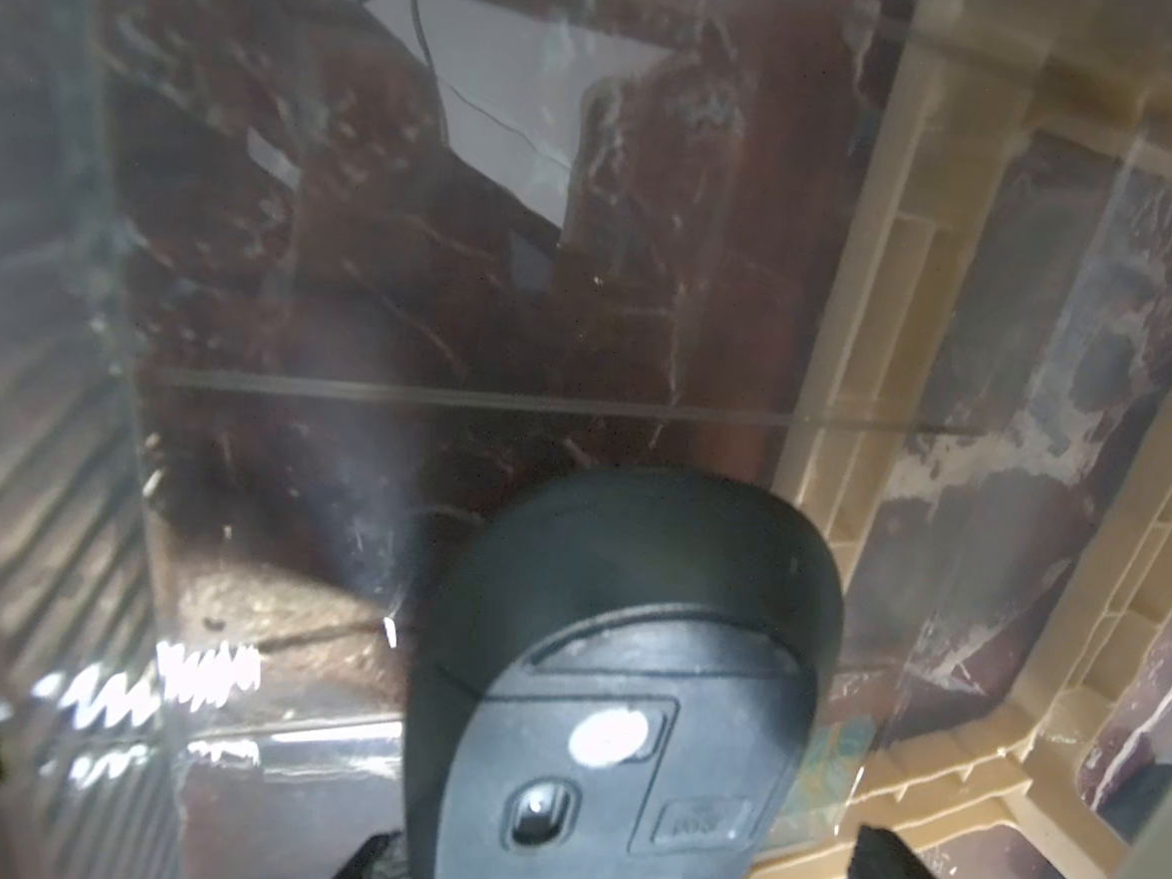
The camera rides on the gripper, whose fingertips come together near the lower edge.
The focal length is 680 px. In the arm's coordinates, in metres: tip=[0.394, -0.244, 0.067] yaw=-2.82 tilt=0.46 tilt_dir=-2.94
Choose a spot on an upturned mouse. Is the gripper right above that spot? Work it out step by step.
Upturned mouse: at (618, 711)
Spot straight below the gripper: (619, 838)
Gap right in the picture ≈ 0.001 m
Gap up in the picture ≈ 0.023 m
Picture right, in the arm's axes = (cos(yaw), sin(yaw)) = (cos(-2.82), sin(-2.82)) = (-0.949, -0.316)
Picture up, in the arm's axes = (-sin(yaw), cos(yaw)) = (0.316, -0.949)
Move = gap right × picture right + gap up × picture up = 0.001 × (-0.949, -0.316) + 0.023 × (0.316, -0.949) = (0.006, -0.022) m
Target = tip + move = (0.394, -0.244) + (0.006, -0.022) = (0.400, -0.266) m
Length of the move = √(0.006² + (-0.022)²) = 0.023 m
Lined up (within 0.02 m)? 0.023 ≥ 0.02, so no
